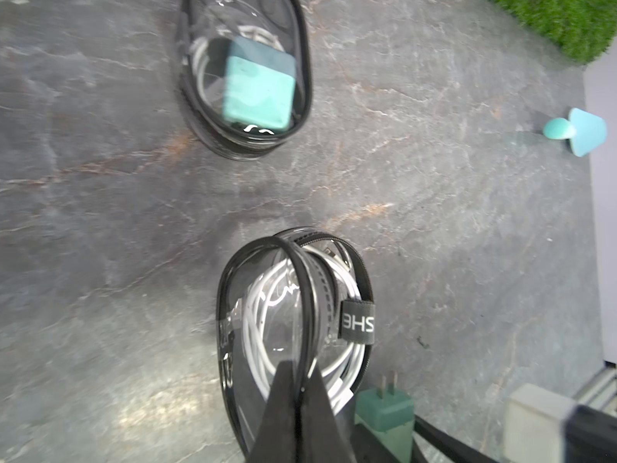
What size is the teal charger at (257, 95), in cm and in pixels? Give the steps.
Actual size ≈ 4.7 cm
Edges: (253, 124), (265, 45)
Apparent size = √((265 − 253)² + (124 − 45)²) = 80 px
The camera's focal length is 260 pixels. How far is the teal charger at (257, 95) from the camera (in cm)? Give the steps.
Distance from the camera = focal length × actual size ÷ apparent size = 260 × 4.7 ÷ 80 = 15.3 cm
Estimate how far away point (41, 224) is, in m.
0.134
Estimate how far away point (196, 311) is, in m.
0.166
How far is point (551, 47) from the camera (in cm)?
40.9
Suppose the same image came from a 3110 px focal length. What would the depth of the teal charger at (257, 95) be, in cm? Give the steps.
Distance from the camera = focal length × actual size ÷ apparent size = 3110 × 4.7 ÷ 80 = 182.7 cm
